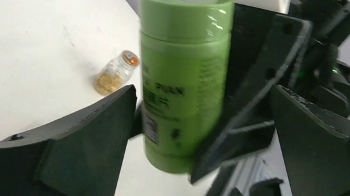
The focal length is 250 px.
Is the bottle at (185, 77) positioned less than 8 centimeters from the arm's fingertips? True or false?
true
